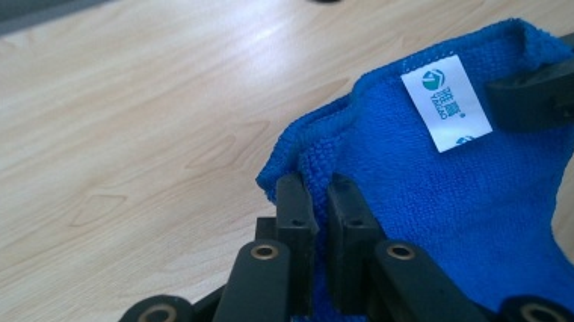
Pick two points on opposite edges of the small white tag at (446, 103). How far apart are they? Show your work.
Physical size ≈ 3.3 cm
Edges: (429, 66), (464, 141)
Size in pixels = sqrt((464 - 429)^2 + (141 - 66)^2) = 83 px
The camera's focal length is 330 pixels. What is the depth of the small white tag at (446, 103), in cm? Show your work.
Distance = focal length * physical size / size in pixels = 330 * 3.3 / 83 = 13.1 cm
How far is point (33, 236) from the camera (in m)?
0.173
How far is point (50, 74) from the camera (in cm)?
23.4
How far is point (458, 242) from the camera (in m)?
0.131
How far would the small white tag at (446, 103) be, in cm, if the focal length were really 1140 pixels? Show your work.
Distance = focal length * physical size / size in pixels = 1140 * 3.3 / 83 = 45.3 cm
